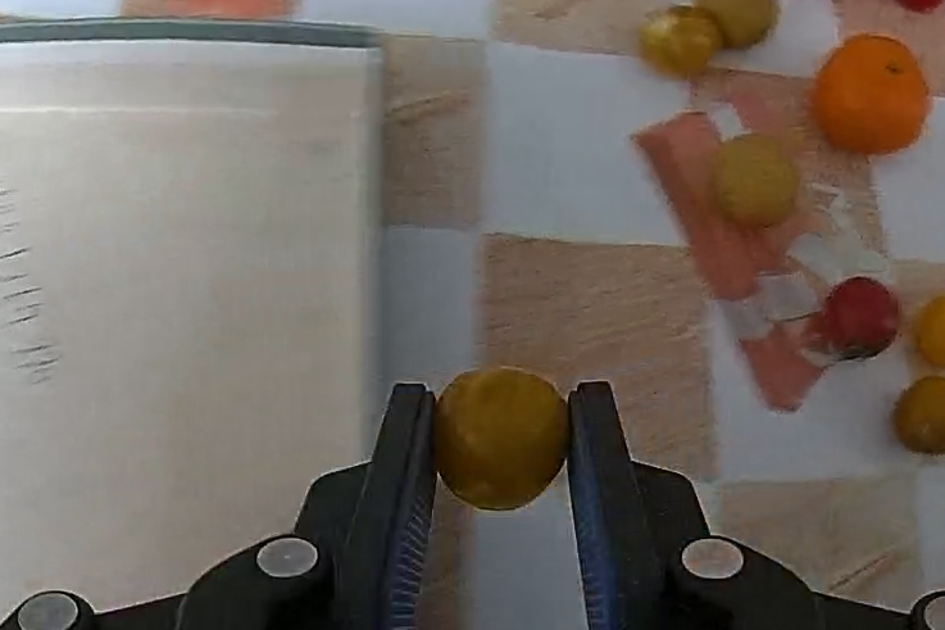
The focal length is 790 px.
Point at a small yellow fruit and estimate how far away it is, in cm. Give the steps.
Location: (504, 436)
Edge pixels: (501, 367), (501, 512)
Size in pixels = 512 − 367 = 145 px
Real size ≈ 2.2 cm
Depth = focal length × real size / size in pixels = 790 × 2.2 / 145 = 12.0 cm
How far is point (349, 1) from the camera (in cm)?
24.8
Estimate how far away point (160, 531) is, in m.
0.164
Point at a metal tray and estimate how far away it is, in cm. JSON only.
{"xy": [44, 249], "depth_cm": 19.0}
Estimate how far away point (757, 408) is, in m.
0.200
